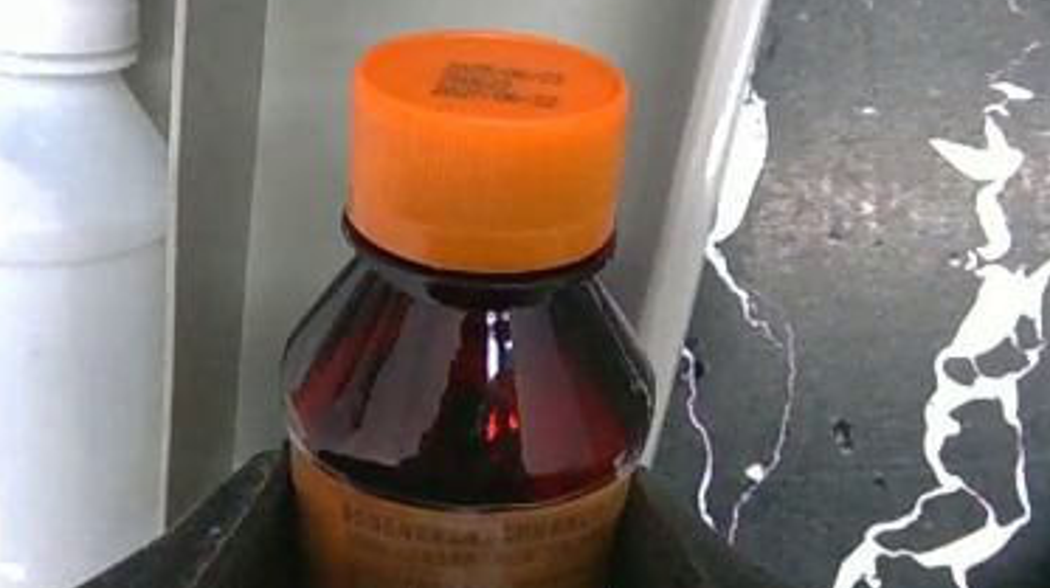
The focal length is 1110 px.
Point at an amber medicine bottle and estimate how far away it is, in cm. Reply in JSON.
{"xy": [468, 381], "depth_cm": 11.2}
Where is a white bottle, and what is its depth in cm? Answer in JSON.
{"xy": [12, 195], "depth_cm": 14.6}
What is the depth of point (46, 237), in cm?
14.8
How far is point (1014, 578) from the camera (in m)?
0.198
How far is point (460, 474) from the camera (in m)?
0.113
